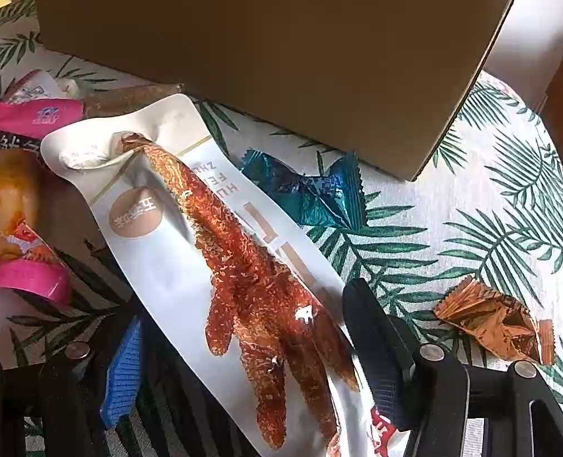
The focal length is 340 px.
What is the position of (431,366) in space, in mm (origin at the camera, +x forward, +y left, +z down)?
(72, -36, 34)

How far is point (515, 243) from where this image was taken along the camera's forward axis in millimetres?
182

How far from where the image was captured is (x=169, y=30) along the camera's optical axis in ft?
0.54

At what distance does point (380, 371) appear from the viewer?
0.271 ft

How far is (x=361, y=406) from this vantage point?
0.305 ft

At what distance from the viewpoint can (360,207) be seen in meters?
0.14

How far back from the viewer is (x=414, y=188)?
18.9 centimetres

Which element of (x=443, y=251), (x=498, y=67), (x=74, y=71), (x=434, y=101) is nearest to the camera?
(x=434, y=101)

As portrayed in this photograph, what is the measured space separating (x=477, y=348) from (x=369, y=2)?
162mm

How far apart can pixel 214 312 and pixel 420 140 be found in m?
0.13

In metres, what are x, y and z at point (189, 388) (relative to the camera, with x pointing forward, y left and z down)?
(0.107, 0.030, 0.056)

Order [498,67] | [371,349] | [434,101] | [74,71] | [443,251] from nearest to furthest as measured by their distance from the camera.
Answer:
[371,349], [434,101], [443,251], [74,71], [498,67]

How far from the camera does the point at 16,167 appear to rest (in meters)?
0.11

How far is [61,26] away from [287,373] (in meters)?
0.27

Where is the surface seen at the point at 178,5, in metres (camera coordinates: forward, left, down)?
(0.148, 0.053, -0.118)

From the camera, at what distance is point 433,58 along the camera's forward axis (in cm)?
12.7

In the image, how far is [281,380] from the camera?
3.49 inches

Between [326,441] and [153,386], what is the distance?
60 millimetres

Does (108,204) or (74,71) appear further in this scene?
(74,71)

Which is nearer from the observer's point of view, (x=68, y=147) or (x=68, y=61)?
(x=68, y=147)

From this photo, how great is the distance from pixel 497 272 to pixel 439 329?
0.06 meters

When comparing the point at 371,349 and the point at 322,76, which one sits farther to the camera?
the point at 322,76
